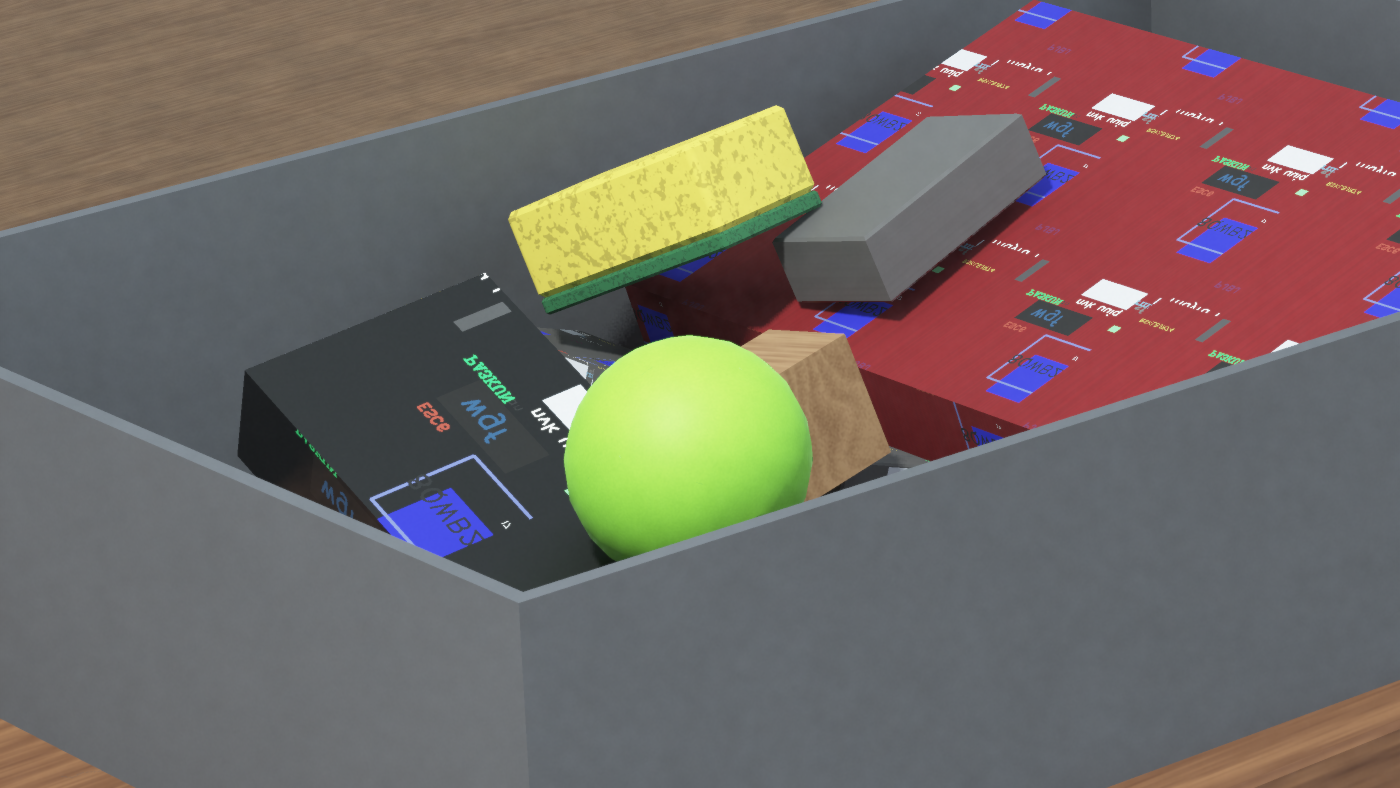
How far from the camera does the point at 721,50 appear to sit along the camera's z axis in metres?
2.233

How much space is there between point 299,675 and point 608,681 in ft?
0.391

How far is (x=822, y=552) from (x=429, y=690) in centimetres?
12.1

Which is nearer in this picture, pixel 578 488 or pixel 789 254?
pixel 578 488

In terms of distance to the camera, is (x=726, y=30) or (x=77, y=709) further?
(x=726, y=30)

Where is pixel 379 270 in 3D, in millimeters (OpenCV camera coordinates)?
(-112, -43, 2159)

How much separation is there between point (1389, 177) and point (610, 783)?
1.502ft

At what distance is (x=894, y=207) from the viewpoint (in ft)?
6.867

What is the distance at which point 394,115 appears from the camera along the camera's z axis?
530.6 cm

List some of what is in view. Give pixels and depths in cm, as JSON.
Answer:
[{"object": "block", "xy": [909, 208], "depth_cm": 209.2}]

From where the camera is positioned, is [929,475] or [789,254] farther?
[789,254]

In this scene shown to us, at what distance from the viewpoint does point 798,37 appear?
225.4 centimetres

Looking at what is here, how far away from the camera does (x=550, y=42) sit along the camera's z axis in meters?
5.499

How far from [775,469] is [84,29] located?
3.816 metres

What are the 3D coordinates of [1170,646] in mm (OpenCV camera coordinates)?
(144, 77, 1882)

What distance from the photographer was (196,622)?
1.860 metres

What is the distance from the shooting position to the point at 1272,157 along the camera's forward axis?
2118 mm

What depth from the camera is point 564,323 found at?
2.217m
